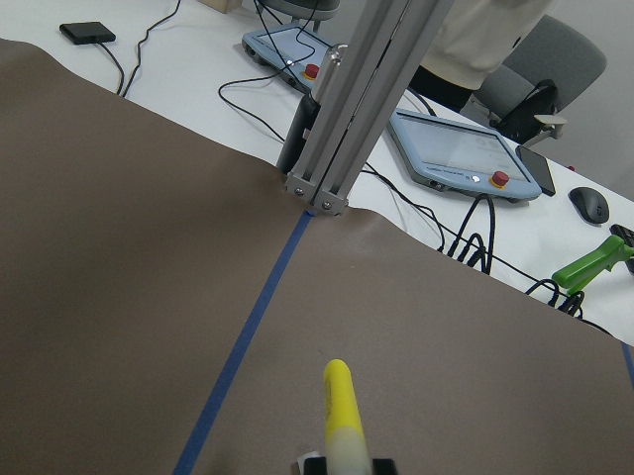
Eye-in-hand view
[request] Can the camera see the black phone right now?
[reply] yes
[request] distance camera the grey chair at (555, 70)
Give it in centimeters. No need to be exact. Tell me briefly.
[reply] Roughly 193 cm.
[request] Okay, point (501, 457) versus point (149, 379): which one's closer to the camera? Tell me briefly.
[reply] point (149, 379)
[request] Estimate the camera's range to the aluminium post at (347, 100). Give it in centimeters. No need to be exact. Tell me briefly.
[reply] 42 cm from the camera.
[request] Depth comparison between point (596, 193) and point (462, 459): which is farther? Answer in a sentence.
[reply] Point (596, 193) is more distant.
